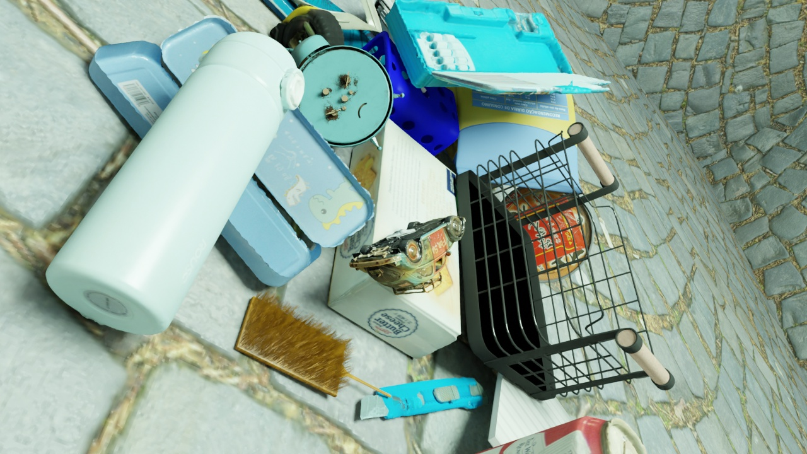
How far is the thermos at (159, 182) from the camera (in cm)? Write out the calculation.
Edge pixels: (285, 49), (87, 318)
True size parallel to the image plane: about 20.4 cm
Size in pixels = sqrt((285 - 87)^2 + (318 - 49)^2) = 334 px
Focal length: about 580 px
Depth = focal length * true size / size in pixels = 580 * 20.4 / 334 = 35.4 cm
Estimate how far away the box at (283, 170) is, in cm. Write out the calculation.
Edge pixels: (107, 44), (298, 273)
True size parallel to the image plane: about 22.5 cm
Size in pixels = sqrt((298 - 107)^2 + (273 - 44)^2) = 298 px
Depth = focal length * true size / size in pixels = 580 * 22.5 / 298 = 43.8 cm
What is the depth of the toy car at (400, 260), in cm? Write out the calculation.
Edge pixels: (359, 270), (462, 217)
True size parallel to the image plane: about 8.7 cm
Size in pixels = sqrt((462 - 359)^2 + (270 - 217)^2) = 116 px
Depth = focal length * true size / size in pixels = 580 * 8.7 / 116 = 43.5 cm
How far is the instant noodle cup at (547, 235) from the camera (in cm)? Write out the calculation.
Edge pixels: (523, 187), (565, 276)
True size parallel to the image plane: about 12.8 cm
Size in pixels = sqrt((565 - 523)^2 + (276 - 187)^2) = 98 px
Depth = focal length * true size / size in pixels = 580 * 12.8 / 98 = 75.8 cm
